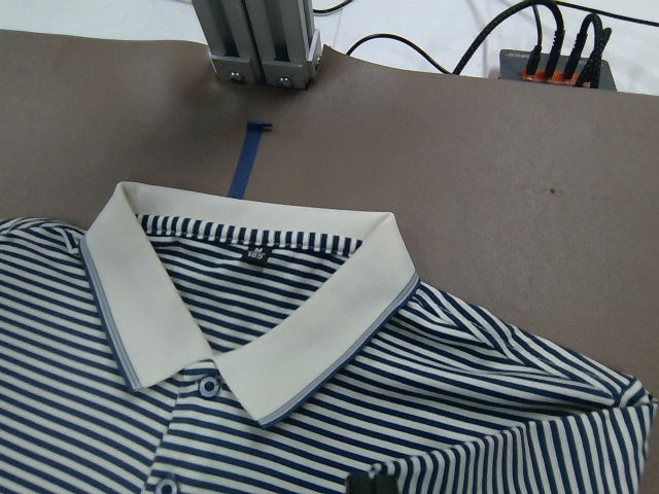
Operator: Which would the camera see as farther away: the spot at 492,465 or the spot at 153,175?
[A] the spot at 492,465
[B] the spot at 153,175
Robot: B
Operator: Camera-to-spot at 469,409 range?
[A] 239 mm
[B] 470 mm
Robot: A
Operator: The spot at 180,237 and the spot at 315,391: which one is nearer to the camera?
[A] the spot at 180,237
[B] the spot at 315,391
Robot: B
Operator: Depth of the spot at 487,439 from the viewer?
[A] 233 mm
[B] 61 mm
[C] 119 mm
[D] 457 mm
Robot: A
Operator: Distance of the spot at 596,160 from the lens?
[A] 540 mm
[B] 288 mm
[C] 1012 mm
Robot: B
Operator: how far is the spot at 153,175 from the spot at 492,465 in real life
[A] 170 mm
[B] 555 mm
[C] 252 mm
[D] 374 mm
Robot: C
